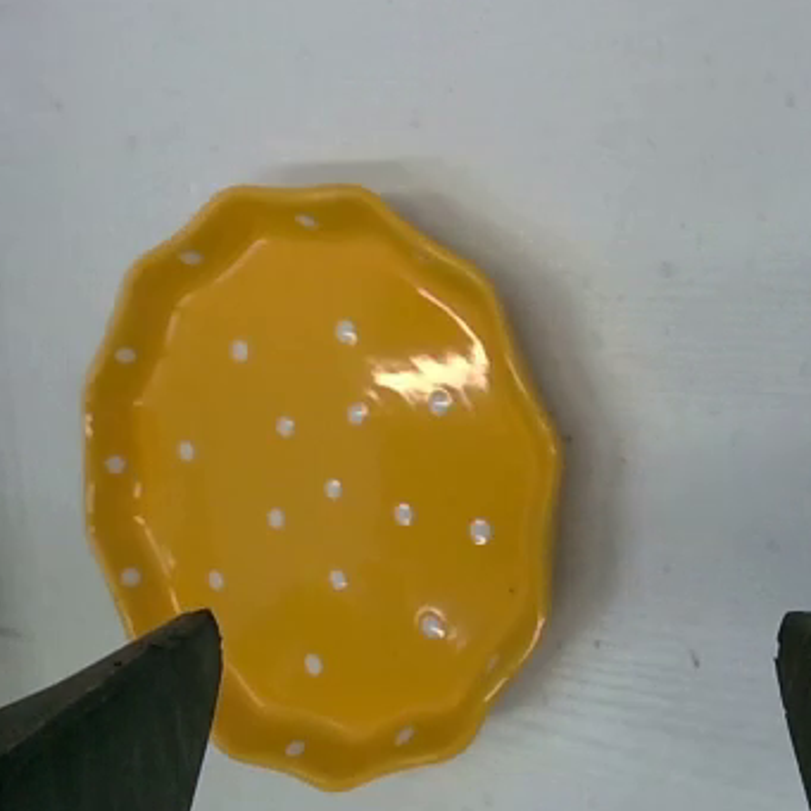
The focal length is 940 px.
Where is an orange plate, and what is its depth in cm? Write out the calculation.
Pixel: (317, 476)
Endpoints: (321, 186), (321, 788)
Apparent size = 788 - 186 = 602 px
Physical size: about 19.1 cm
Distance = focal length * physical size / apparent size = 940 * 19.1 / 602 = 29.8 cm
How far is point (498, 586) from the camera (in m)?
0.28
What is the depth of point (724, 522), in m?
0.26
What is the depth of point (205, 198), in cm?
32.9
